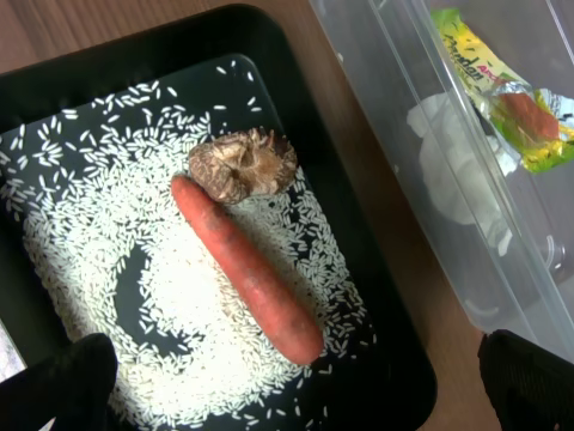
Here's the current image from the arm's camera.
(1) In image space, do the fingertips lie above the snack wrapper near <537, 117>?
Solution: No.
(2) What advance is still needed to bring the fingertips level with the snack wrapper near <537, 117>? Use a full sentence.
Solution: To be level with the snack wrapper near <537, 117>, the gripper must still advance 16.2 cm.
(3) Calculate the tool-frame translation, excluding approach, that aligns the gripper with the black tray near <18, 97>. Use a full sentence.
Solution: The gripper should go 14.2 cm to the left and 4.1 cm up.
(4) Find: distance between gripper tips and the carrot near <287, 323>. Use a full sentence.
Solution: The gap from the gripper tips to the carrot near <287, 323> is around 13.1 cm.
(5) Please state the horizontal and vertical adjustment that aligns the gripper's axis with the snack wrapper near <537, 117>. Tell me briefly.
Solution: Shift 14.3 cm to the right and 2.4 cm up.
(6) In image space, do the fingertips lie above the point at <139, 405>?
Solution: Yes.
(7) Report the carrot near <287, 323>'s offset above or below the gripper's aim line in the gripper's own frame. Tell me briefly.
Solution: It's 8.1 cm down.
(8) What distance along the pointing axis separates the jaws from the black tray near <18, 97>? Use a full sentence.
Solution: In the pointing direction, the distance still to close between the jaws and the black tray near <18, 97> is 13.0 cm.
